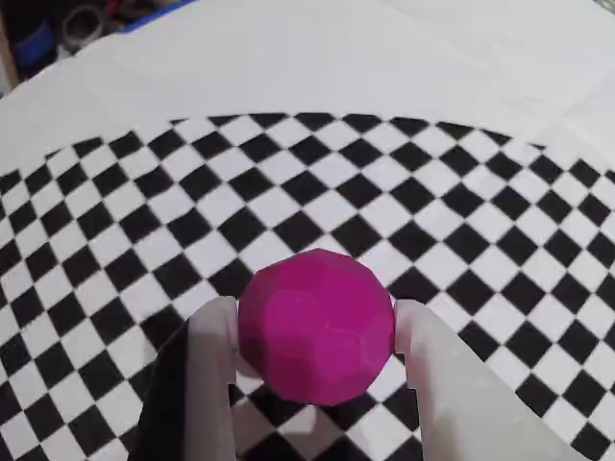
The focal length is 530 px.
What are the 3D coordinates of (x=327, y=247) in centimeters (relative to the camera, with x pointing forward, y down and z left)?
(25.7, 1.0, 0.9)

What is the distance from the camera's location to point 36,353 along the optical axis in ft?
0.697

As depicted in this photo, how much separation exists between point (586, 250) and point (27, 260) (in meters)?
0.313

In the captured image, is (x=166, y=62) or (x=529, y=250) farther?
(x=166, y=62)

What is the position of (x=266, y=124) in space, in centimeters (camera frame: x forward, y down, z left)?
(30.7, -6.1, 4.7)

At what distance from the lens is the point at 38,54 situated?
815mm

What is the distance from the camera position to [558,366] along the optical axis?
22.4cm

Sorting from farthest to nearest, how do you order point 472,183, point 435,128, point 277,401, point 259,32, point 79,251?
point 259,32, point 435,128, point 472,183, point 79,251, point 277,401

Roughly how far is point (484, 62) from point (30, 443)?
378mm

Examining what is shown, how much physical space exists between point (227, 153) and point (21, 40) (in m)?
0.817

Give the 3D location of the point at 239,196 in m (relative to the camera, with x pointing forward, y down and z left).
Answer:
(0.274, -0.016, 0.056)

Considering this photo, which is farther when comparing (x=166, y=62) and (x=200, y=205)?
(x=166, y=62)

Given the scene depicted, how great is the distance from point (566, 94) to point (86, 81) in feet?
1.167

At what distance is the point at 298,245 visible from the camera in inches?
10.13

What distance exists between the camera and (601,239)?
269 mm

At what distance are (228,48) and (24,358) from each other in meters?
0.256

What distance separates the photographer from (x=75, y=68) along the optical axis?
0.345 metres

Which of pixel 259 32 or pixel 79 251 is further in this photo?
pixel 259 32

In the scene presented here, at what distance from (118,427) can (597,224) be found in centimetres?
27.4

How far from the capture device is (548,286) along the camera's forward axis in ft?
0.820

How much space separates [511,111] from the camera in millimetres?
327

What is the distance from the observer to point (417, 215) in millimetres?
272

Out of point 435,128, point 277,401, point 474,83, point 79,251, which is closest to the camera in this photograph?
point 277,401
